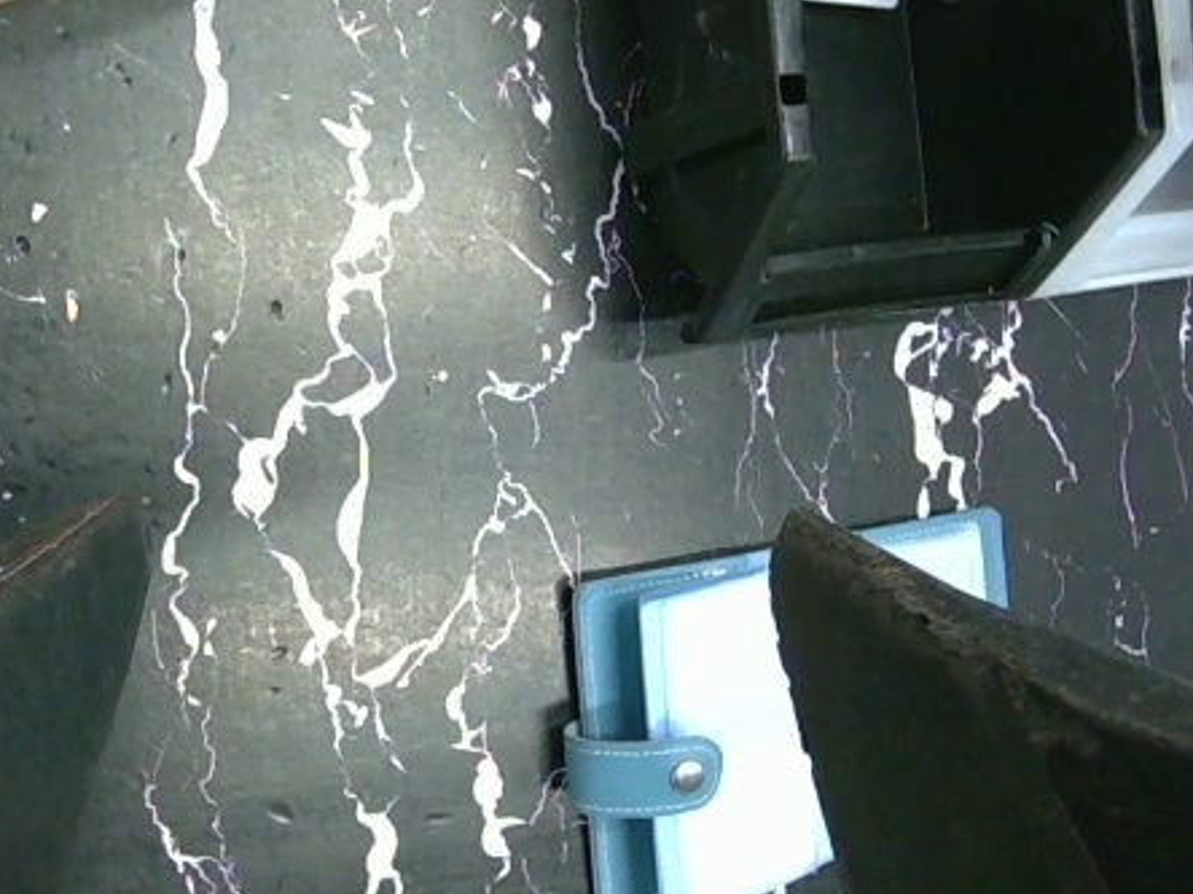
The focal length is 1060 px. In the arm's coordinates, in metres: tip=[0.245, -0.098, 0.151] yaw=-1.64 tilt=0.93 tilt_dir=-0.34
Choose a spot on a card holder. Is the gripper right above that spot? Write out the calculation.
Card holder: pixel (638, 774)
Going straight down, the gripper lands at: (285, 467)
Offset right in the image ≈ 0.092 m
Offset up in the image ≈ -0.084 m
Image right, in the arm's axes = (cos(yaw), sin(yaw)) = (cos(-1.64), sin(-1.64)) = (-0.069, -0.998)
Image up, in the arm's axes = (-sin(yaw), cos(yaw)) = (0.998, -0.069)
Move = offset right × image right + offset up × image up = 0.092 × (-0.069, -0.998) + (-0.084) × (0.998, -0.069) = (-0.090, -0.086) m
Target = tip + move = (0.245, -0.098) + (-0.090, -0.086) = (0.155, -0.184) m
Distance to move = √((-0.090)² + (-0.086)²) = 0.124 m
Lined up (within 0.02 m)? 0.124 ≥ 0.02, so no
